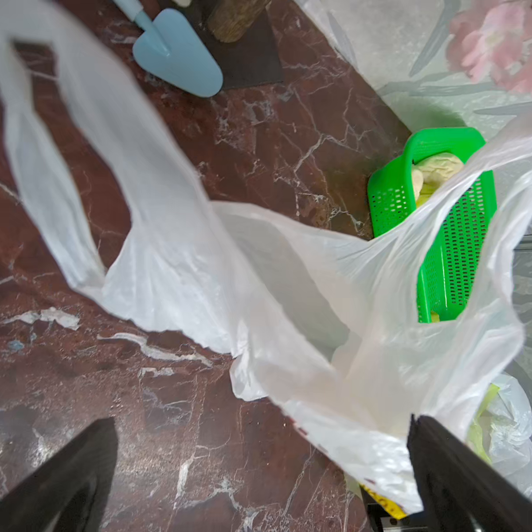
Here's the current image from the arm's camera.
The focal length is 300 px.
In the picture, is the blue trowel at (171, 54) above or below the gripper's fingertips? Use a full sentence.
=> The blue trowel at (171, 54) appears above the gripper's fingertips in the picture.
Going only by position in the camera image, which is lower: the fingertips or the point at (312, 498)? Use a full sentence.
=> In the camera image, the point at (312, 498) appears lower than the fingertips.
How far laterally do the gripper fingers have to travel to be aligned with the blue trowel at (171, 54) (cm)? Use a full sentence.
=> Taken left-right from the claw, the blue trowel at (171, 54) is located 9.8 cm left.
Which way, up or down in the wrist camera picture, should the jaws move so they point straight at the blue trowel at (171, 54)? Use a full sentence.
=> Per the wrist feed, pointing the jaws at the blue trowel at (171, 54) needs a move up.
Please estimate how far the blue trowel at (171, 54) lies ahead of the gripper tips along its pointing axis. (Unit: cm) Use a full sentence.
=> The fingertips would come level with the blue trowel at (171, 54) after a forward move of 32.1 cm.
